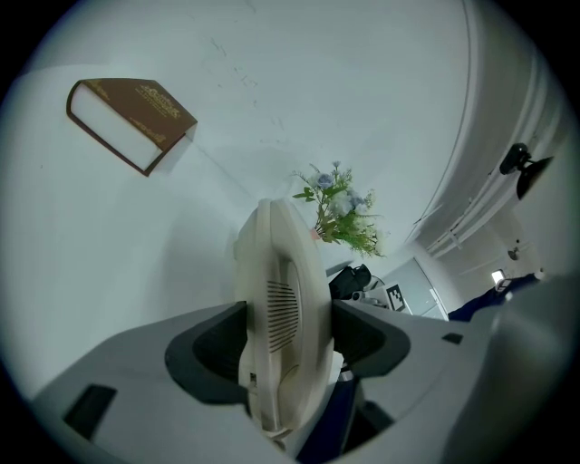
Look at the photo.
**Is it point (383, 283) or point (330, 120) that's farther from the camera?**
Point (383, 283)

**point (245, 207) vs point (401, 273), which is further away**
Point (401, 273)

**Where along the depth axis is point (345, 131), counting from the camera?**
14.4 inches

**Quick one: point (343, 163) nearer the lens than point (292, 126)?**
No

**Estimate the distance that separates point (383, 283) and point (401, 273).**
13.0 inches

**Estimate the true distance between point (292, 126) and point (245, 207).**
10.4 inches

